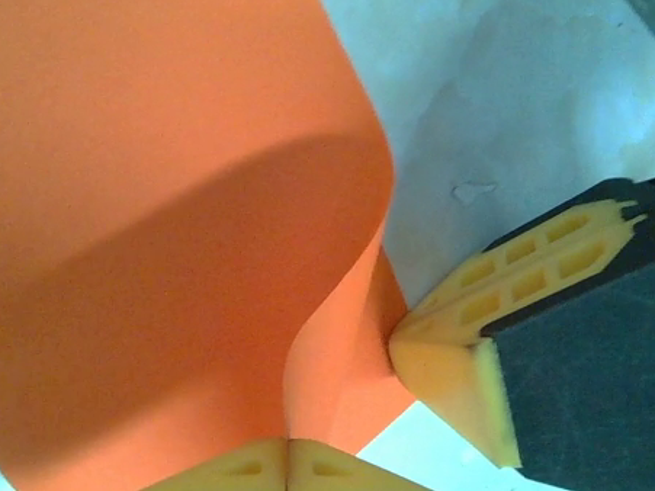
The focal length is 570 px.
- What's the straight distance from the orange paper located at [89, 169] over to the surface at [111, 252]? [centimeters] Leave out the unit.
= 1.7
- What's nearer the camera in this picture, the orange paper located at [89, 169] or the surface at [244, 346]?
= orange paper located at [89, 169]
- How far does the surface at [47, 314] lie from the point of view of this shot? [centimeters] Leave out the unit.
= 10.4
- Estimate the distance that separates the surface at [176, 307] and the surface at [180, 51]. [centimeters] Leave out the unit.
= 5.3
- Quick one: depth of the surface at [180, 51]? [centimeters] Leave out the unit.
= 11.5
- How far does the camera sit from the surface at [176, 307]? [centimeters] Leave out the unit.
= 11.9
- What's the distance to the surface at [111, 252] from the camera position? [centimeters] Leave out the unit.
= 11.0
